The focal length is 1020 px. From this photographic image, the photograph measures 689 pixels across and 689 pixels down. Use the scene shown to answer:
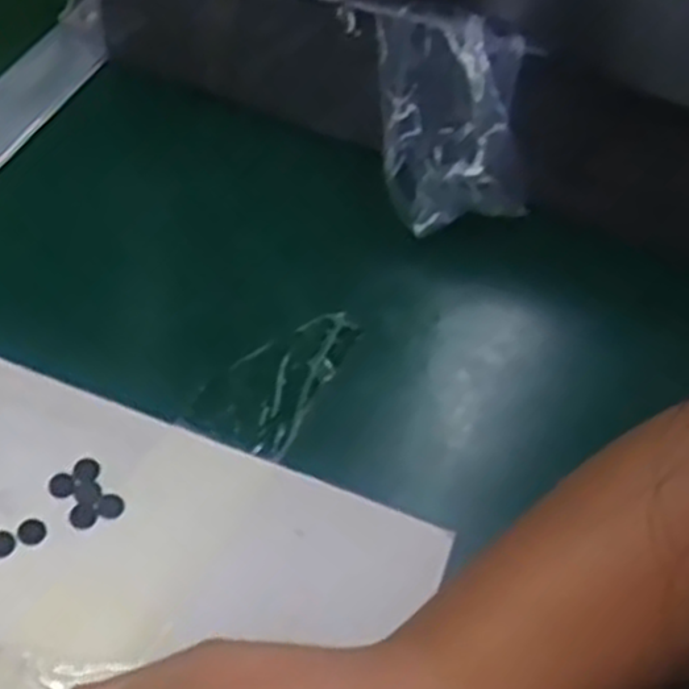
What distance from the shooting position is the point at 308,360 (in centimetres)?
44.2

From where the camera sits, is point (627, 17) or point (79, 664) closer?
point (79, 664)

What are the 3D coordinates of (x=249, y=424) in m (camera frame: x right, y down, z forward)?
(-0.039, 0.033, 0.415)

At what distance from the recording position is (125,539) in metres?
0.37

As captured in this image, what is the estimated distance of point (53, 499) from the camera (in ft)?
1.23

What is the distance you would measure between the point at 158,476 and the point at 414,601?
4.23 inches

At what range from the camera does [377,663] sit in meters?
0.25

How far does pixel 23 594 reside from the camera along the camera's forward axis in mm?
348

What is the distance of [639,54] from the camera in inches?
26.70

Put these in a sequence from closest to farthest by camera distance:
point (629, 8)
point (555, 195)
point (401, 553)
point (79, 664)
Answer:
point (79, 664), point (401, 553), point (555, 195), point (629, 8)

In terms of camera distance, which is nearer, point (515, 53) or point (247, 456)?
point (247, 456)

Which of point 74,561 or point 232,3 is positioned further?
point 232,3

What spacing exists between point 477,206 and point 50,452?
0.24 meters

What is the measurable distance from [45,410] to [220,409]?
72 millimetres

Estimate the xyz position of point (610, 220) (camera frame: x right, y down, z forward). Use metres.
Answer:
(0.138, -0.065, 0.551)

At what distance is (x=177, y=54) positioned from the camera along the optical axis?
54.8 centimetres

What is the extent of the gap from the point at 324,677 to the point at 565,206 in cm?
35.9

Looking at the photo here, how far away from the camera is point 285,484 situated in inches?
15.57

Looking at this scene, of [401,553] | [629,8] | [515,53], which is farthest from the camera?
[629,8]

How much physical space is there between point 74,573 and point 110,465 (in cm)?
4.7

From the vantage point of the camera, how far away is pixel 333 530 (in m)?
0.39

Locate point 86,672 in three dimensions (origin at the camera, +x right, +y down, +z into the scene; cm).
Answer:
(-8.7, 11.1, 33.5)

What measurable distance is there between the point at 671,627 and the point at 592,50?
1.480ft
